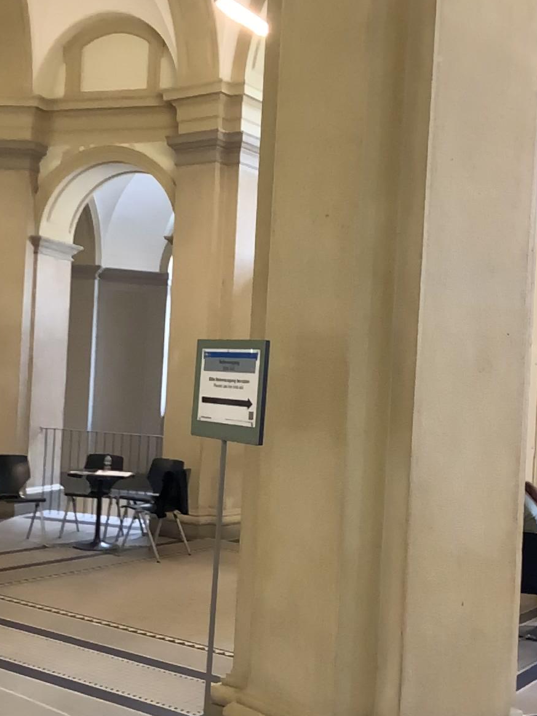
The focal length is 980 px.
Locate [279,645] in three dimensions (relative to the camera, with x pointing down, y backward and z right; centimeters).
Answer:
(123, -418, 5)

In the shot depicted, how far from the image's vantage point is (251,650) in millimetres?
4249

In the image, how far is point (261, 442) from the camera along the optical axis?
416 centimetres

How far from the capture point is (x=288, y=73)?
4.39 metres

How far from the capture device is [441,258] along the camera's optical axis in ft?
12.7

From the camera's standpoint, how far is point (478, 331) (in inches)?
157

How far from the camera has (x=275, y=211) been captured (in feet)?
14.3

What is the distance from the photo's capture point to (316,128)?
13.8 ft

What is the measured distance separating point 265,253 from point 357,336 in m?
0.69

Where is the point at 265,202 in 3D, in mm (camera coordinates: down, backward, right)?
(-696, -4422, -12)

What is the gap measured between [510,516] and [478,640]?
528 mm

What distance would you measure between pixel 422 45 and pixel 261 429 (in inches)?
65.2

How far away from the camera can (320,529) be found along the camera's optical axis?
4064mm

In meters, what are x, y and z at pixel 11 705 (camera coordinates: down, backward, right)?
(1.66, -4.67, -1.23)

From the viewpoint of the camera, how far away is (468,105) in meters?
3.97
